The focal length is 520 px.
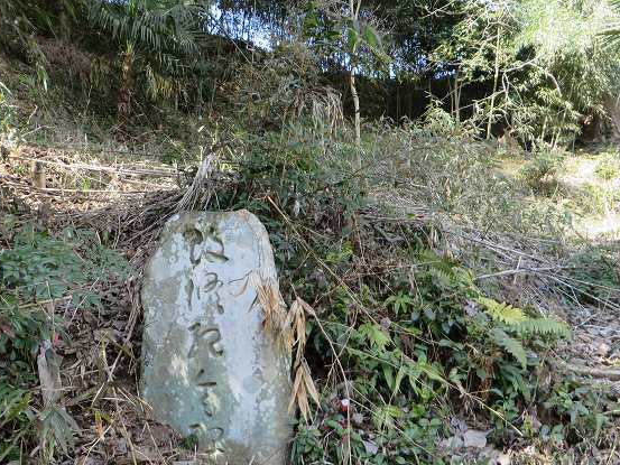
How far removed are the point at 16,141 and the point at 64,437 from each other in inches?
102

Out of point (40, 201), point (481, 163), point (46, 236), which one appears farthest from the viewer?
point (481, 163)

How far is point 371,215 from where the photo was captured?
3.49 meters

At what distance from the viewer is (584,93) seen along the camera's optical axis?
973cm

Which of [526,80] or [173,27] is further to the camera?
[526,80]

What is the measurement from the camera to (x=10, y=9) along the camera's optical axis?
516 centimetres

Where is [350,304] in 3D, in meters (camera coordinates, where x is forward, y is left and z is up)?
(2.82, -0.22, -0.39)

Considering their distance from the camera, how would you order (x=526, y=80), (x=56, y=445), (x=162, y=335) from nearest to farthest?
(x=56, y=445), (x=162, y=335), (x=526, y=80)

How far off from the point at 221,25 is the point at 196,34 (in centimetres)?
95

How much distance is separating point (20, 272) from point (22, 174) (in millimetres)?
1746

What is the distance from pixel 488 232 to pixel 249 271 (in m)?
2.51

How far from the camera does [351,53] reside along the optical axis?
5.09m

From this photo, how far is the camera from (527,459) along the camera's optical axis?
239 cm

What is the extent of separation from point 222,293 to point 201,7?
5141mm

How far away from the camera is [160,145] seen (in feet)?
21.4

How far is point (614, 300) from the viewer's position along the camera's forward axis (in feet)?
12.8

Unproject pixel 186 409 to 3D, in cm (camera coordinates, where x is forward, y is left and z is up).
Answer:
(229, 54, -78)

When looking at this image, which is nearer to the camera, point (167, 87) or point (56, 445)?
point (56, 445)

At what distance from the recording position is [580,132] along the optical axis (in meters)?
10.2

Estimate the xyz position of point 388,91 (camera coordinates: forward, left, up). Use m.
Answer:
(10.29, -1.56, 2.78)

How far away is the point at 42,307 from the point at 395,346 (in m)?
1.68

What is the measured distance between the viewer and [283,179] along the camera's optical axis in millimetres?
3002

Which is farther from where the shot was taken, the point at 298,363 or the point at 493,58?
the point at 493,58
